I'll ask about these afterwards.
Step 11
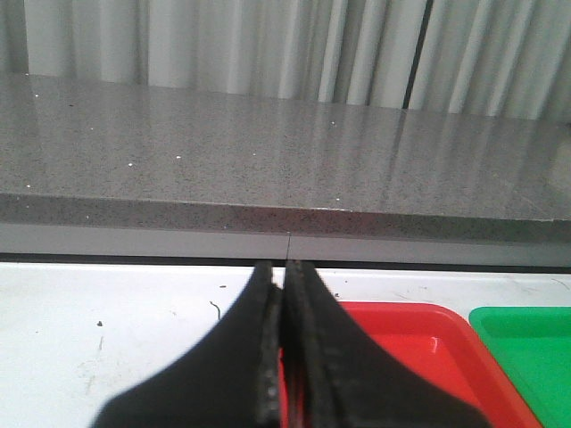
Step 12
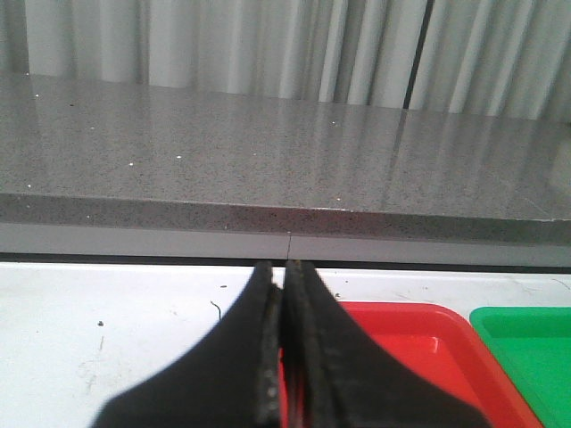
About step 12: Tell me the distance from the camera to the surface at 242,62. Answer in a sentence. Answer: Relative to the camera, the surface at 242,62 sits at a depth of 106.5 cm.
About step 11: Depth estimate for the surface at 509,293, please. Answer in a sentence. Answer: The photo places the surface at 509,293 at a depth of 61.2 cm.
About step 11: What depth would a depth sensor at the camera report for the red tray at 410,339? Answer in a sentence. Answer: The distance from the camera to the red tray at 410,339 comes out to 50.6 cm.
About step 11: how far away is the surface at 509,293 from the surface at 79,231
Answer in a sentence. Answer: The vector from the surface at 79,231 to the surface at 509,293 has a length of 58.1 cm.
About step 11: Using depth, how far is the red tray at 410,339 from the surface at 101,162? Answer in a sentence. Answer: The straight-line distance between the red tray at 410,339 and the surface at 101,162 is 47.8 cm.
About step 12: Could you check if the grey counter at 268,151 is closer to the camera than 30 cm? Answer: No
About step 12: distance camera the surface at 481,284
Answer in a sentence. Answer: The camera sees the surface at 481,284 at a depth of 62.6 cm.
